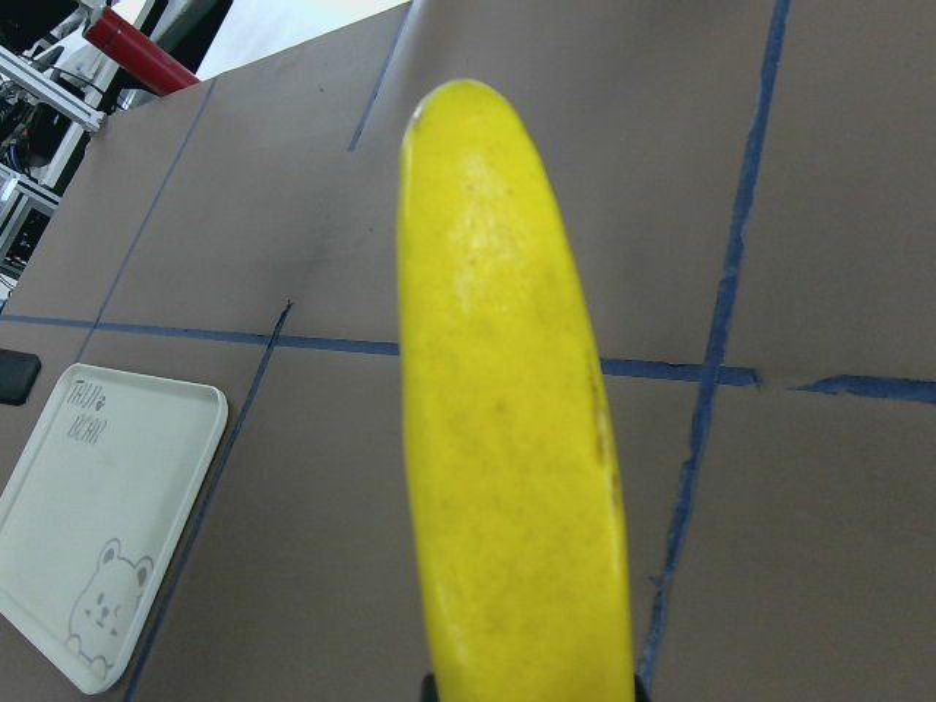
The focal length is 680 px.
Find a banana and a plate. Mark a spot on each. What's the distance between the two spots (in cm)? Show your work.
Banana: at (512, 464), depth ≈ 11.6 cm
Plate: at (106, 481), depth ≈ 69.0 cm
Difference in the image plane ≈ 39.6 cm
Depth difference = 69.0 - 11.6 = 57.4 cm
Straight-line distance = sqrt(difference in the image plane^2 + depth difference^2) = sqrt(39.6^2 + 57.4^2) = 69.7 cm
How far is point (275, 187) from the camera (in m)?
0.739
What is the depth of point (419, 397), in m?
0.123
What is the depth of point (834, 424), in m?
0.314
